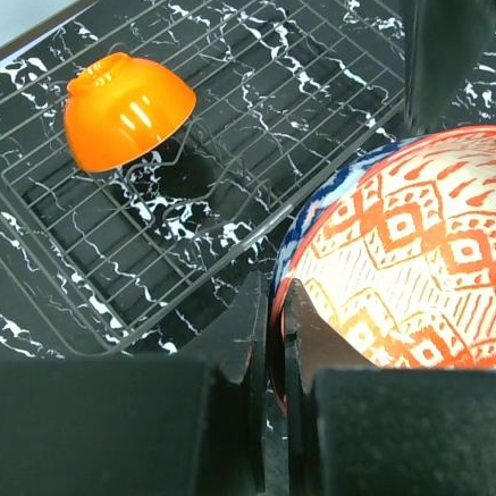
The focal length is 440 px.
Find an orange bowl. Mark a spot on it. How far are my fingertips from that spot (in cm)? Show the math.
Where the fingertips would meet: pixel (279, 285), depth ≈ 14.9 cm
Orange bowl: pixel (128, 103), depth ≈ 34.2 cm
Forward = object depth - fingertip depth = 34.2 - 14.9 = 19.3 cm
Right of the fingertips ≈ -11.9 cm
Down from the fingertips ≈ -11.5 cm
Distance = √(forward² + right² + down²) = √(19.3² + (-11.9)² + (-11.5)²) = 25.4 cm
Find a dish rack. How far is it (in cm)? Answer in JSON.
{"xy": [295, 76], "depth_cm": 48.8}
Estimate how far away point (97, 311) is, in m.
0.390
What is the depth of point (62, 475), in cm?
2.9
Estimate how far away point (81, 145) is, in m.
0.347
